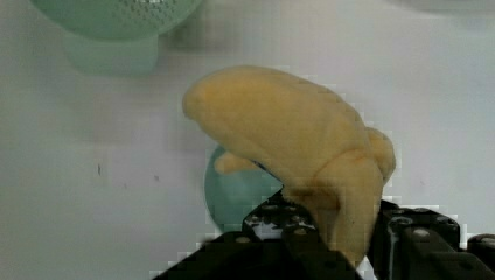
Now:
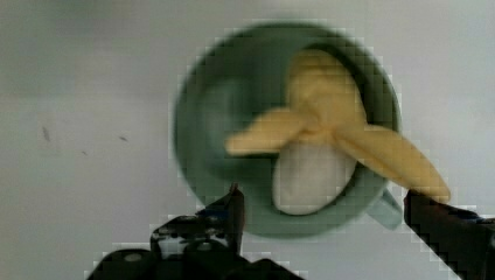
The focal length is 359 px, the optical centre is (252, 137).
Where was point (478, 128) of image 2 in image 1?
[415, 91]
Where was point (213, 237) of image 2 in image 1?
on the gripper
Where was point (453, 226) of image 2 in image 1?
on the gripper
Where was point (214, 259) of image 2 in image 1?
on the gripper
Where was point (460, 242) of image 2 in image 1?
on the gripper
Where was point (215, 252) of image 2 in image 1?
on the gripper
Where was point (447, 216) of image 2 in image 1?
on the gripper
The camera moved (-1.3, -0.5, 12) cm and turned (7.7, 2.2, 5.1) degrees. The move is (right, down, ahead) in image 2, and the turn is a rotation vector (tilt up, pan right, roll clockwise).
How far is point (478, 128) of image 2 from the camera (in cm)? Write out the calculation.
Match in image 1: (415, 91)
Lens distortion: small
Corrected for the turn = (415, 91) rotated by (-7.7, -2.2, -5.1) degrees = (395, 126)
Parallax in x = 395 − 478 = -83 px
Pixels from centre = 395 − 252 = 143 px
Depth = (focal length × move right − pixels from centre × move ahead) ÷ parallax = (359 × (-1.3) − 143 × 12) ÷ (-83) = (-466.7 − 1716) ÷ (-83) = -2182.7 ÷ (-83) = 26.3 cm
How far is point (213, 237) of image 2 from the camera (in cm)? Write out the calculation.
Match in image 1: it moves with the camera, so can't triangulate
Estimated depth ≈ 10.9 cm
